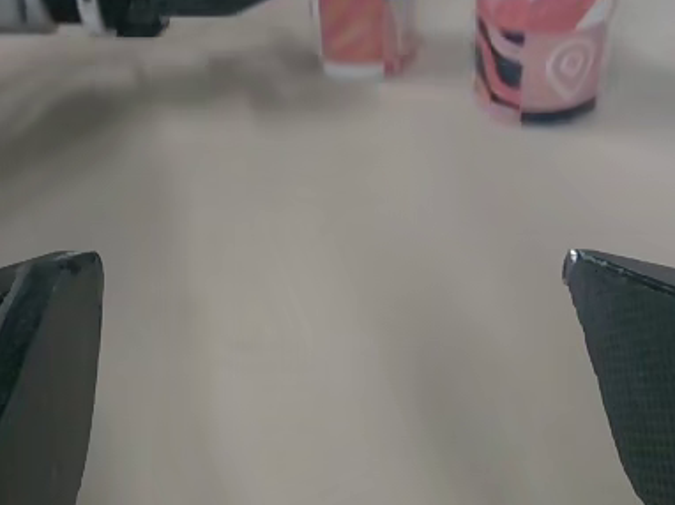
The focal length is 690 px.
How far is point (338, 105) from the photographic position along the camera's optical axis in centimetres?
40.1

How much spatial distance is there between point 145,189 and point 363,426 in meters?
0.18

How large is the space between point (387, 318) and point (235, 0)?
220 mm

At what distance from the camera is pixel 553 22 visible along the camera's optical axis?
323mm

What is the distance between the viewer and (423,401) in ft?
0.77

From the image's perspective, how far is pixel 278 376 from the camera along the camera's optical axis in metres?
0.25

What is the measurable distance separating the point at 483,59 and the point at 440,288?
0.479 feet

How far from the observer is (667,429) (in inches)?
3.24

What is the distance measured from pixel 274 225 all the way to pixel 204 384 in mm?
94

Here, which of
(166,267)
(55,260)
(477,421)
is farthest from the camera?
(166,267)

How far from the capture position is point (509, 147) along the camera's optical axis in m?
0.35

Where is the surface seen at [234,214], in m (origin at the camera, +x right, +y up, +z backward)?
(-0.050, 0.018, -0.326)

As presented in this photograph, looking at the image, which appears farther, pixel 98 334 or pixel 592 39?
pixel 592 39

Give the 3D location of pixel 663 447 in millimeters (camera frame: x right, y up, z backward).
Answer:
(37, -22, -83)

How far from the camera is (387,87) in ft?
1.35

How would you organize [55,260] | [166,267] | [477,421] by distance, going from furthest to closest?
1. [166,267]
2. [477,421]
3. [55,260]

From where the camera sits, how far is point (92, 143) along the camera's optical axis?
0.39 m

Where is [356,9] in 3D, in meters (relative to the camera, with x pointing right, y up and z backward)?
(0.010, 0.139, -0.391)

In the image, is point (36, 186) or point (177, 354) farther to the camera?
point (36, 186)

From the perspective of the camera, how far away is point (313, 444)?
0.737 ft

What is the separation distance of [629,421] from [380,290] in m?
0.19

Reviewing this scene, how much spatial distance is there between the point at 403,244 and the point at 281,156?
0.319 ft

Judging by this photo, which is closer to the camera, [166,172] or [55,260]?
[55,260]
